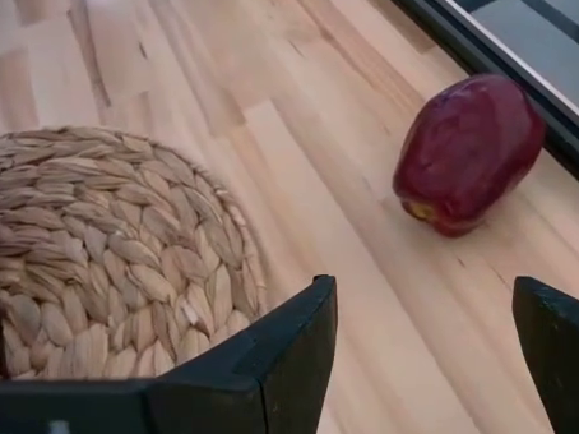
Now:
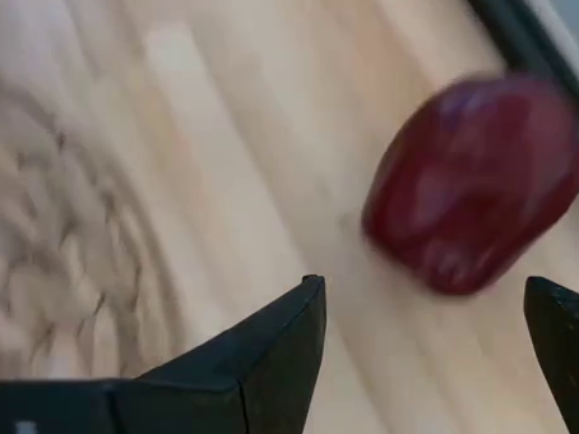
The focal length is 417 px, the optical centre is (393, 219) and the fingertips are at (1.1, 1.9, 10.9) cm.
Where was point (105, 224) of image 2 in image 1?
[221, 217]
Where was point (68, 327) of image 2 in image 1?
[198, 281]
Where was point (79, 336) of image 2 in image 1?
[206, 285]
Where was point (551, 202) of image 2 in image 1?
[522, 151]
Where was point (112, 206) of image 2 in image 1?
[225, 206]
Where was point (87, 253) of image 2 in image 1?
[210, 235]
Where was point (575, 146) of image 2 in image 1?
[530, 110]
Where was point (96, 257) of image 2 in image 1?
[216, 237]
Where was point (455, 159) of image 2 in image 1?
[448, 128]
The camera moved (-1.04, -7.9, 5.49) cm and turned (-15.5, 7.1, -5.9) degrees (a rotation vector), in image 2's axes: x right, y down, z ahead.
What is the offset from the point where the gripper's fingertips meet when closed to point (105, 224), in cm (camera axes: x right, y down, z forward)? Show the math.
Match in image 1: (221, 217)
Lens distortion: small
Corrected for the turn = (221, 217) rotated by (15.5, -7.1, 5.9) degrees = (154, 74)
Parallax in y = 74 - 224 = -150 px
Pixels from centre = 74 - 219 = -145 px
Depth = (focal length × move down - pixels from centre × move ahead) / parallax = (417 × (-7.9) - (-145) × 5.49) / (-150) = (-3294.3 - (-796.05)) / (-150) = -2498.25 / (-150) = 16.7 cm
Right of the camera = (x - centre x) × depth / focal length = (105 - 393) × 16.7 / 417 = -11.5 cm
Down from the camera = (y - centre y) × depth / focal length = (224 - 219) × 16.7 / 417 = 0.2 cm
Offset = (right, down, depth) - fingertips = (-11.5, 0.2, 16.7) - (1.1, 1.9, 10.9) = (-12.6, -1.7, 5.8) cm
If I closed now, would that point be between the fingertips? no
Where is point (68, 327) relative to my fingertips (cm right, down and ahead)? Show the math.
Match in image 1: (198, 281)
Lens distortion: small
Corrected for the turn = (198, 281) rotated by (15.5, -7.1, 5.9) degrees = (130, 143)
Parallax in y = 143 - 327 = -184 px
Pixels from centre = 143 - 219 = -76 px
Depth = (focal length × move down - pixels from centre × move ahead) / parallax = (417 × (-7.9) - (-76) × 5.49) / (-184) = (-3294.3 - (-417.24)) / (-184) = -2877.06 / (-184) = 15.6 cm
Right of the camera ≈ -12.3 cm
Down from the camera ≈ 4.1 cm
Offset = (right, down, depth) - fingertips = (-12.3, 4.1, 15.6) - (1.1, 1.9, 10.9) = (-13.4, 2.2, 4.7) cm
If I closed now, would that point be between the fingertips? no
